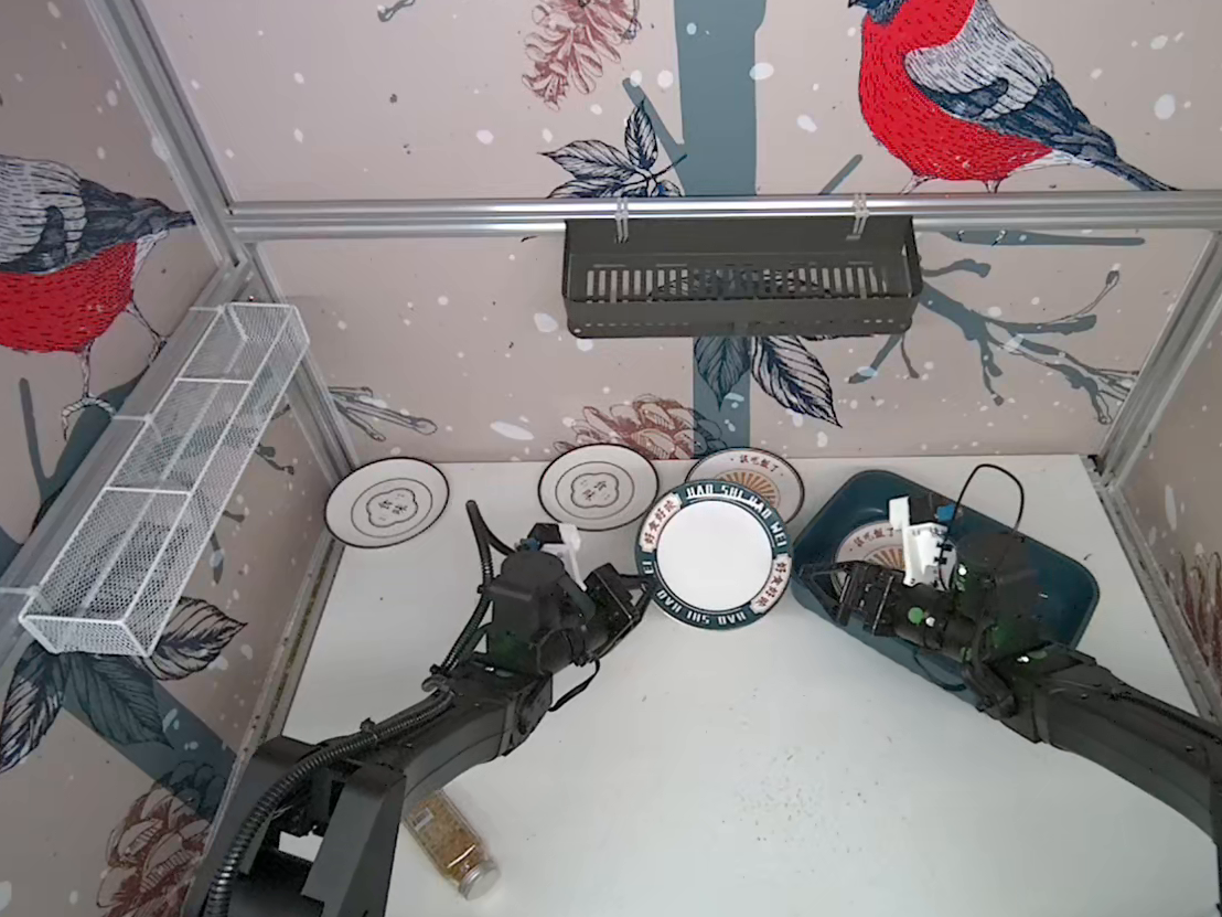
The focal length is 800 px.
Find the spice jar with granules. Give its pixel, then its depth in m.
(457, 854), 0.817 m
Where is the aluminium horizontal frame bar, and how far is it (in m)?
(245, 210), 0.938 m
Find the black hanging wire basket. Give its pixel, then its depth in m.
(857, 276), 0.952 m
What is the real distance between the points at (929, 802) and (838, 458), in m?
0.537
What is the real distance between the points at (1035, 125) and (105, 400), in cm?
102.0
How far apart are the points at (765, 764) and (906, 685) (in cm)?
20.4
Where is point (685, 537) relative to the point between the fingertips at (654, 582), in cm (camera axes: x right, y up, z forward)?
3.4, 4.9, 2.8
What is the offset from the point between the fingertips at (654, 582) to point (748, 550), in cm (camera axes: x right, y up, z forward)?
10.6, 3.5, 2.8
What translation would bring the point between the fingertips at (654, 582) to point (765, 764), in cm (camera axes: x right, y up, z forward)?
12.7, -21.3, 3.7
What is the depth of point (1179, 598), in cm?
110.6
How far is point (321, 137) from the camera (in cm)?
89.5
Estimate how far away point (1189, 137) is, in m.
0.893
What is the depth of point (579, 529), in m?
1.143
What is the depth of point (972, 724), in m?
0.956
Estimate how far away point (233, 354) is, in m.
0.920
